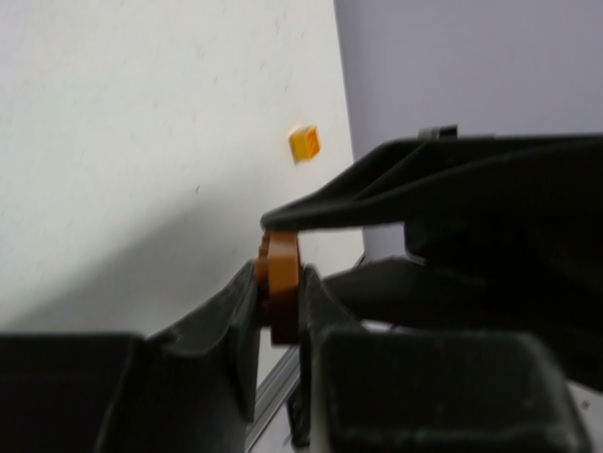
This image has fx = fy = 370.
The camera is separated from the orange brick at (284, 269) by 12 cm.
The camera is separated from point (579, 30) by 50 cm.
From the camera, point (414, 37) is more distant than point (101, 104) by 34 cm.
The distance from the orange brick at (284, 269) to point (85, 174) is 18 cm.
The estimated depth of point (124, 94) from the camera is 26 cm.
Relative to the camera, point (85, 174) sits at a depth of 23 cm.
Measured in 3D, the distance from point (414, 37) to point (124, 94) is 49 cm.
